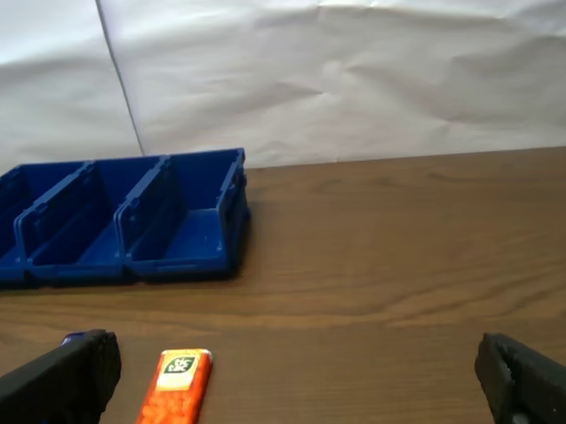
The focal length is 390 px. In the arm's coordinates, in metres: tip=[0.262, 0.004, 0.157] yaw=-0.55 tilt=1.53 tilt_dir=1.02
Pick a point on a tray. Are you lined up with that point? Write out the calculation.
Tray: pixel (92, 224)
Going straight down, the gripper lands: below the picture
Offset right in the picture ~ -0.273 m
Offset up in the picture ~ 0.319 m
Picture right, in the arm's axes = (cos(yaw), sin(yaw)) = (cos(-0.55), sin(-0.55)) = (0.853, -0.523)
Picture up, in the arm's axes = (-sin(yaw), cos(yaw)) = (0.523, 0.853)
Move = offset right * picture right + offset up * picture up = -0.273 * (0.853, -0.523) + 0.319 * (0.523, 0.853) = (-0.066, 0.415) m
Goal = tip + move = (0.262, 0.004) + (-0.066, 0.415) = (0.196, 0.419) m
Length of the move = sqrt((-0.066)**2 + 0.415**2) = 0.420 m
Lined up (within 0.02 m)? 0.420 >= 0.02, so no
